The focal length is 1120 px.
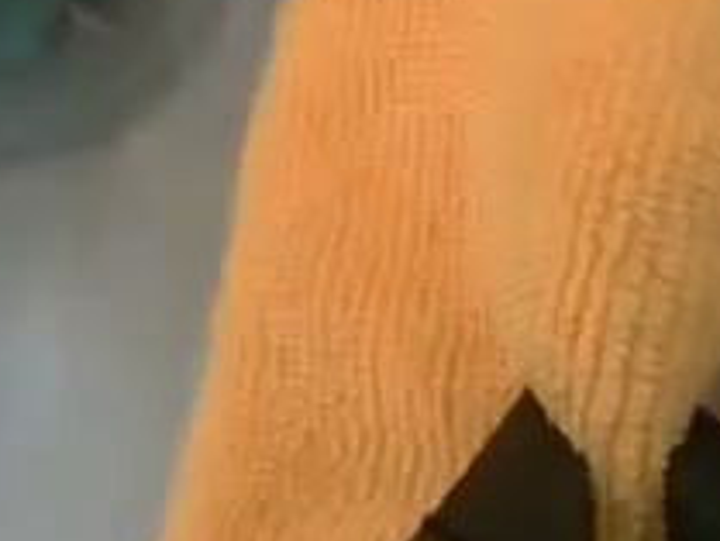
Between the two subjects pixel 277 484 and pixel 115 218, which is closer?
pixel 277 484

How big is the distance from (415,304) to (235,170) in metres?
0.083

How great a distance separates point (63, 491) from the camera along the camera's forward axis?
0.620 ft

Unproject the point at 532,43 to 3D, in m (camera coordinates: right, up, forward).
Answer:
(0.018, 0.023, 0.113)

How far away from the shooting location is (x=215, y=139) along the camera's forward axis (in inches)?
7.69

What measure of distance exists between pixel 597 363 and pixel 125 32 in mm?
148

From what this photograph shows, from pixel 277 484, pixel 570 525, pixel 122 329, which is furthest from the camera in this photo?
pixel 122 329

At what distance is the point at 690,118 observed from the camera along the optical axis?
101 mm

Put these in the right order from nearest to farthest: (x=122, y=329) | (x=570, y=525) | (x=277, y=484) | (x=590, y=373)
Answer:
(x=570, y=525) < (x=590, y=373) < (x=277, y=484) < (x=122, y=329)

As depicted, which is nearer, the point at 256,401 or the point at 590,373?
the point at 590,373

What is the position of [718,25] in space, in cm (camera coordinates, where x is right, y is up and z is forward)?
(3.4, 2.3, 10.3)

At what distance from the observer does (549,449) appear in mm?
88

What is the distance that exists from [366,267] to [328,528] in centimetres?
2.7

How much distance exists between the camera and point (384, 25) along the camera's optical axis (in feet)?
0.418

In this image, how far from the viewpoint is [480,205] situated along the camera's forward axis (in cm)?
11.3

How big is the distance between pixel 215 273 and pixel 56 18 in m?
0.063

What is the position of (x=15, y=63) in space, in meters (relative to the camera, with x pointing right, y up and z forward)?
(-0.063, 0.039, 0.217)

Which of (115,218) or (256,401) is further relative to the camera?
(115,218)

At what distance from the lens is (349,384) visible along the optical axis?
115 millimetres

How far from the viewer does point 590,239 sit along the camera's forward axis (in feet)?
0.325

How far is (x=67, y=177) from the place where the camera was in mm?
214

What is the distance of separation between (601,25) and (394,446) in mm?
46

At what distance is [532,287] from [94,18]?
0.142 m
